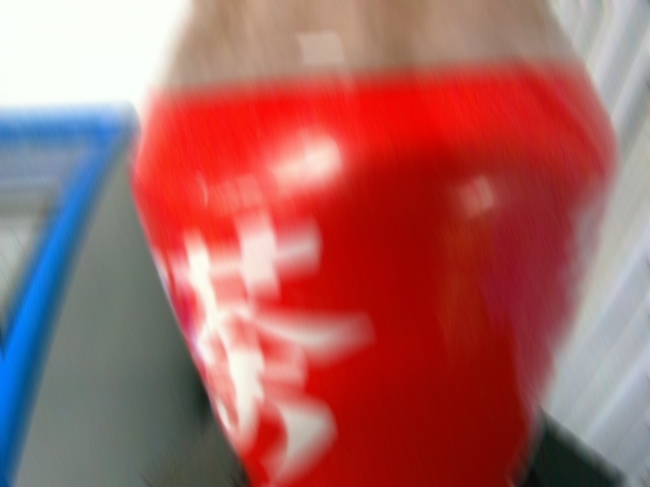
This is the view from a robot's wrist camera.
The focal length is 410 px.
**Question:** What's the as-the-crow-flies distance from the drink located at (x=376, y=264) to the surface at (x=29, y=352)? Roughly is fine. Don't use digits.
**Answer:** fifteen inches

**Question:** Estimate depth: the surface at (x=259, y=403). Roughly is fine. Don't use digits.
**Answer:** three inches

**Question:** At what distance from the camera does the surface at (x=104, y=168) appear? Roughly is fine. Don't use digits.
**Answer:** twenty-three inches

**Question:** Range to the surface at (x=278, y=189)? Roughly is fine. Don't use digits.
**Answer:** three inches

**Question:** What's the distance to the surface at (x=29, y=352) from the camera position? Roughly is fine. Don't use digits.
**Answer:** fourteen inches

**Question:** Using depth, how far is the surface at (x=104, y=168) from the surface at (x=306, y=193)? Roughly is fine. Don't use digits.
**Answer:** twenty-four inches

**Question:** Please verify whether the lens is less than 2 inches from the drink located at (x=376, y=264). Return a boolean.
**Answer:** false

